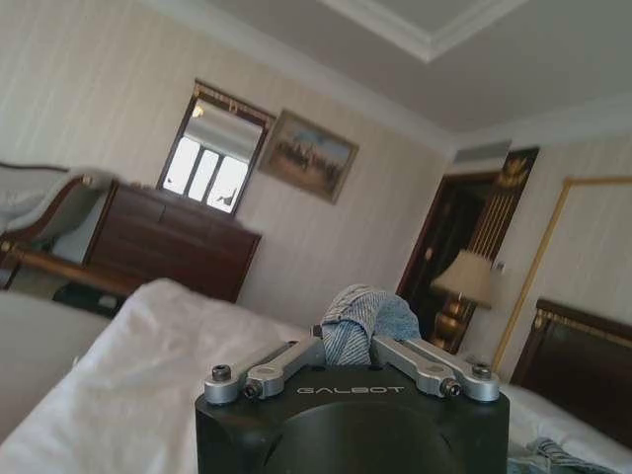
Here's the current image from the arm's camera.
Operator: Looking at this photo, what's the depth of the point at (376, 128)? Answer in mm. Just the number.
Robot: 3697
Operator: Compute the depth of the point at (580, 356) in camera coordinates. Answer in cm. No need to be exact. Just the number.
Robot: 195
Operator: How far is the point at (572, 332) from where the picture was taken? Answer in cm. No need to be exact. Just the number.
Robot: 204
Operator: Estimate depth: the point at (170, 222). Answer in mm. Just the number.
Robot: 2865
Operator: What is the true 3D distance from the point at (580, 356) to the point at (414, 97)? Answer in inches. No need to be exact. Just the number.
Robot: 93
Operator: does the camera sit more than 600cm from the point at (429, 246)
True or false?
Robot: false
